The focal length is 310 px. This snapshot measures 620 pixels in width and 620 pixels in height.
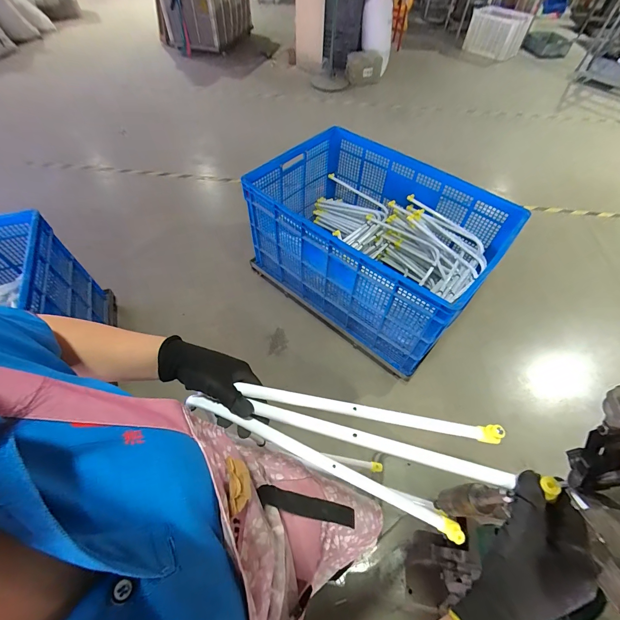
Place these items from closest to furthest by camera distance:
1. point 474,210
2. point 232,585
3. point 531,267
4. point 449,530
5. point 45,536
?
point 45,536 < point 232,585 < point 449,530 < point 474,210 < point 531,267

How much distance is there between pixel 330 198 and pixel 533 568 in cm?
190.7

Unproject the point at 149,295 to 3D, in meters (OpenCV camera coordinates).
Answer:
(-1.277, -0.115, 2.473)

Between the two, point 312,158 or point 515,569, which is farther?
point 312,158

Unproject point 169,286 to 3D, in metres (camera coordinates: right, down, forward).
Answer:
(-1.135, -0.190, 2.518)

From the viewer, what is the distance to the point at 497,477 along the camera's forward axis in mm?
332

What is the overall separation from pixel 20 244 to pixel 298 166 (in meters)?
1.234

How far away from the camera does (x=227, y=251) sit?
2436 millimetres

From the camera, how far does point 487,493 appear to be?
40.8 cm

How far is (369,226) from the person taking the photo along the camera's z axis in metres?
1.636

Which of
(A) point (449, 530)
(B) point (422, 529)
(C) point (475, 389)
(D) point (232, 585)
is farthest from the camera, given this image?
(C) point (475, 389)

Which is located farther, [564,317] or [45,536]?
[564,317]

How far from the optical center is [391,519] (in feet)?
3.551

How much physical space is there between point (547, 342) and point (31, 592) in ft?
6.604

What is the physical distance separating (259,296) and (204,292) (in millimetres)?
694

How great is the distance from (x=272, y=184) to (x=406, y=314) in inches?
35.77

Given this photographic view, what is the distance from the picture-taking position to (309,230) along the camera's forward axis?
1.265m

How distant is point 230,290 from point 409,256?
1375 mm

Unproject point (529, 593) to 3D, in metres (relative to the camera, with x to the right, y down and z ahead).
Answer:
(0.182, 0.236, 0.259)

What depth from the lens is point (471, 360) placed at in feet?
5.547

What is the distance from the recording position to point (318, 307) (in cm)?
168.8

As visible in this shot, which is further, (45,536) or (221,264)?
(221,264)

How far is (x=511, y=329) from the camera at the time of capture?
174.0 centimetres
